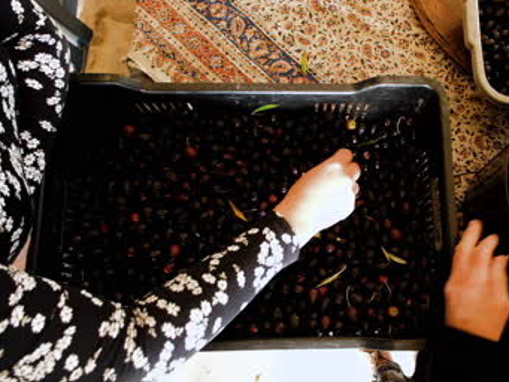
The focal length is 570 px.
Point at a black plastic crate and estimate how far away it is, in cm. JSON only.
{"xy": [245, 164], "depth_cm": 77.4}
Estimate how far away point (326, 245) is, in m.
0.755
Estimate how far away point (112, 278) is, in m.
0.732
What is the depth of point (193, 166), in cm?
77.5
